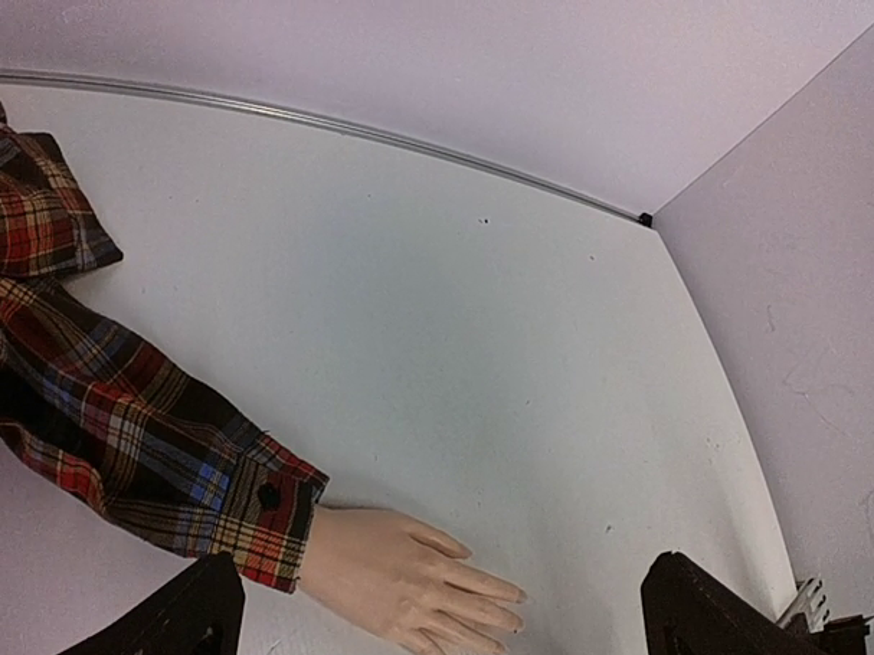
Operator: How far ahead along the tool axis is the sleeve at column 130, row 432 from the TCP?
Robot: Ignoring sideways offset, the sleeve at column 130, row 432 is ahead of the fingertips along the gripper's pointing direction by 121 mm.
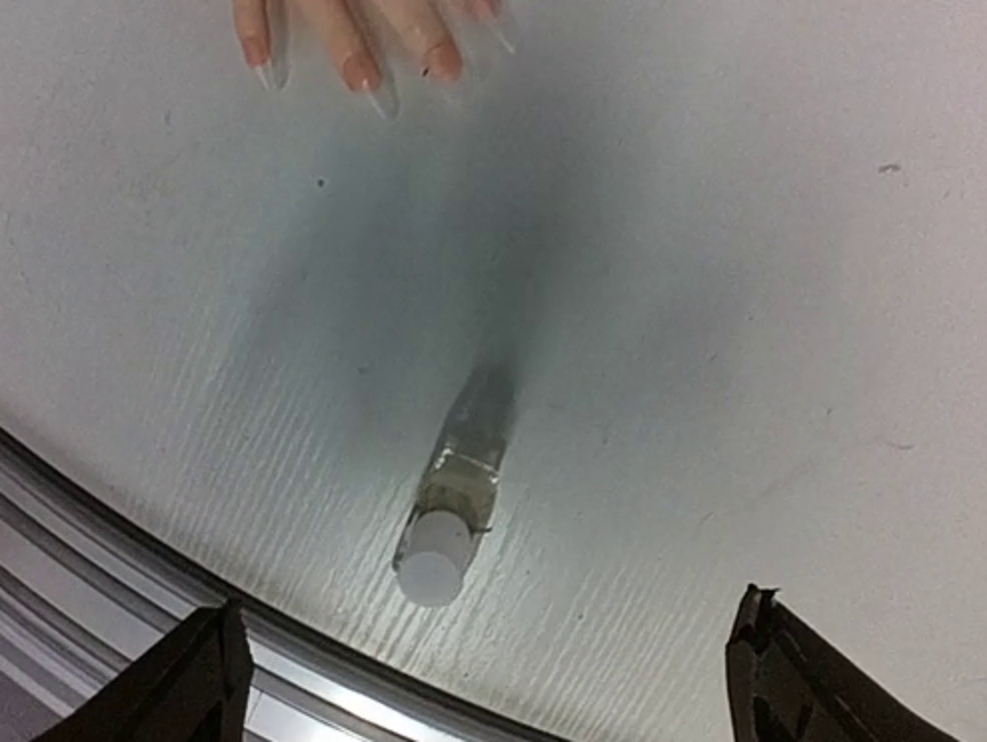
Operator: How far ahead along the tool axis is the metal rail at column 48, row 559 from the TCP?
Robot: Ignoring sideways offset, the metal rail at column 48, row 559 is ahead of the fingertips along the gripper's pointing direction by 80 mm.
